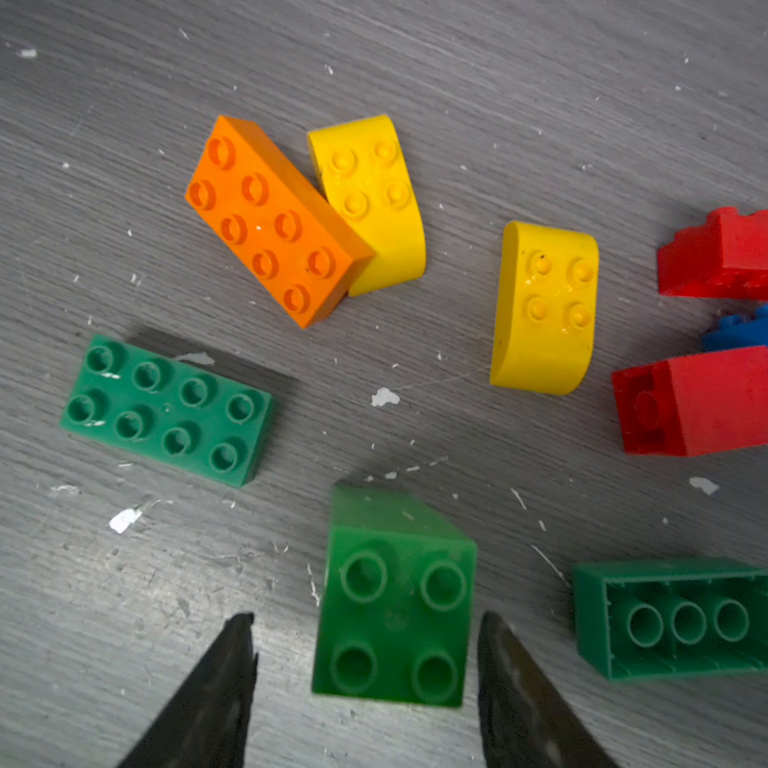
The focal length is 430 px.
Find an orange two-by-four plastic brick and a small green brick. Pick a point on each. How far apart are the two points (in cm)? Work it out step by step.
Orange two-by-four plastic brick: pixel (251, 196), depth ≈ 14.4 cm
Small green brick: pixel (145, 404), depth ≈ 14.4 cm
Difference across the image ≈ 7.4 cm
Depth difference = 14.4 − 14.4 = 0.0 cm
Distance = √(difference across the image² + depth difference²) = √(7.4² + 0.0²) = 7.4 cm
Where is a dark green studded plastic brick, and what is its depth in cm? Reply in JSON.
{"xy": [665, 617], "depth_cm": 14.8}
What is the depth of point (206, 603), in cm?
15.7
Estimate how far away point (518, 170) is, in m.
0.18
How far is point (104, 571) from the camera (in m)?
0.16
